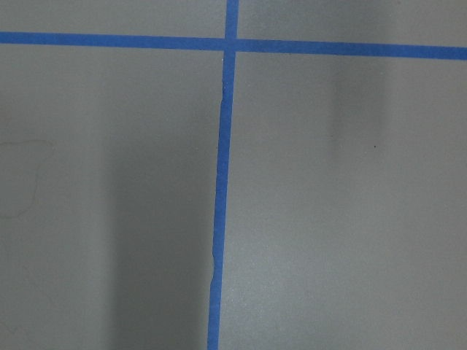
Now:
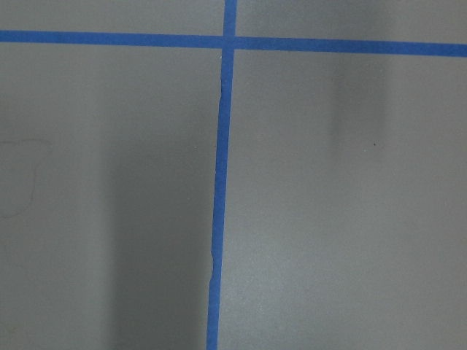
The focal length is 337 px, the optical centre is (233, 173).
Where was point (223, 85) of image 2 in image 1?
[225, 87]
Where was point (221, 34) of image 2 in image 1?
[222, 37]
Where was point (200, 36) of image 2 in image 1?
[202, 38]
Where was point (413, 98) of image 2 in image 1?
[413, 100]
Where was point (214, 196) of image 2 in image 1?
[216, 197]
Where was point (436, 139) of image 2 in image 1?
[436, 141]
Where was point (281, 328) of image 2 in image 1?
[281, 329]
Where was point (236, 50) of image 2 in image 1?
[237, 52]
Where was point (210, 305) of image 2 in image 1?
[211, 306]
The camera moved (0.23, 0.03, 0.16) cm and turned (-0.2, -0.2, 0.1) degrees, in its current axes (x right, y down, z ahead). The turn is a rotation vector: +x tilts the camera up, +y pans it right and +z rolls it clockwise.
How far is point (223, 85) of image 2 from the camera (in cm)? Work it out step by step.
In image 1: (225, 87)
Lens distortion: small
Without the rotation = (225, 87) rotated by (0.2, 0.2, -0.1) degrees = (226, 86)
Shift in x = 226 - 223 = 3 px, too small to triangulate
Depth by eye ~ 28.9 cm
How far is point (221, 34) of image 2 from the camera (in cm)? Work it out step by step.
In image 1: (222, 37)
Lens distortion: small
Without the rotation = (222, 37) rotated by (0.2, 0.2, -0.1) degrees = (223, 36)
Shift in x = 223 - 221 = 2 px, too small to triangulate
Depth by eye ~ 28.5 cm
